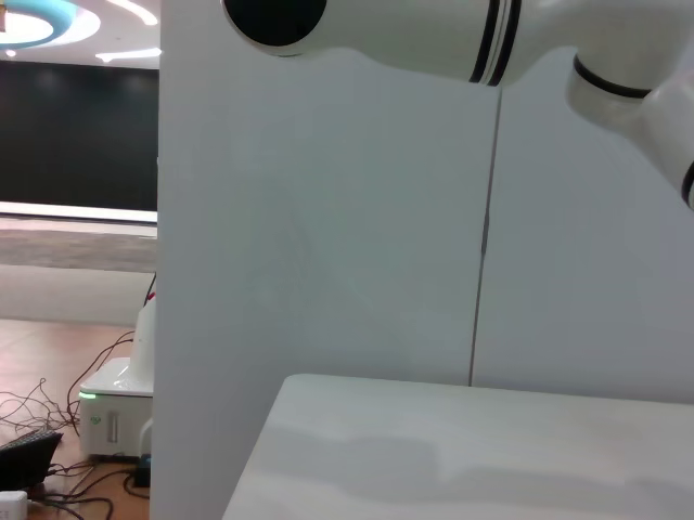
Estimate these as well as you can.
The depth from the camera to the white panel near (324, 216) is seventy-three centimetres.
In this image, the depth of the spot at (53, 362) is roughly two hundred fifty-one centimetres.
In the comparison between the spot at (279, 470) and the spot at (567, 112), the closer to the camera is the spot at (279, 470).
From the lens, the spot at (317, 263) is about seventy-four centimetres away.
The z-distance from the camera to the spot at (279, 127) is seventy-two centimetres.
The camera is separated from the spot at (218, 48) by seventy-one centimetres.
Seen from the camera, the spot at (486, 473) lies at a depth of fifty-six centimetres.
